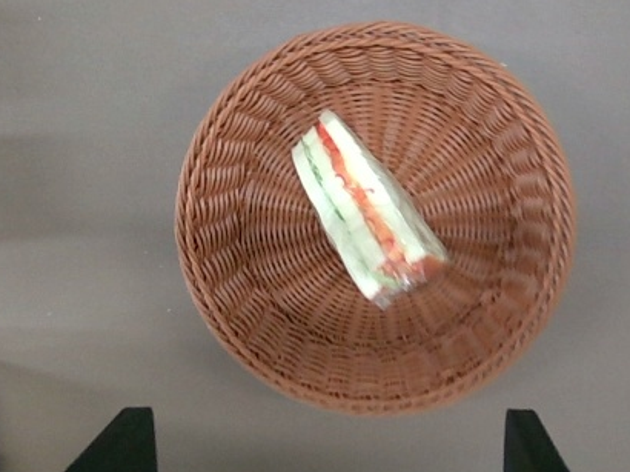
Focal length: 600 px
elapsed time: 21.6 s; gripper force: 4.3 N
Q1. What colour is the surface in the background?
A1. Grey.

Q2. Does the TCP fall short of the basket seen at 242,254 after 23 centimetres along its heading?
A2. Yes.

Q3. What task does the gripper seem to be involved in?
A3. It seems to be picking up or placing a wrapped sandwich in a round woven container.

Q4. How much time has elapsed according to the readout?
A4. The elapsed time is 21.6 s.

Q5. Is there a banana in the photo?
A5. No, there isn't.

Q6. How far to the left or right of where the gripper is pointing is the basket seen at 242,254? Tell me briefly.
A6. Best guess: 9.7 centimetres to the left.

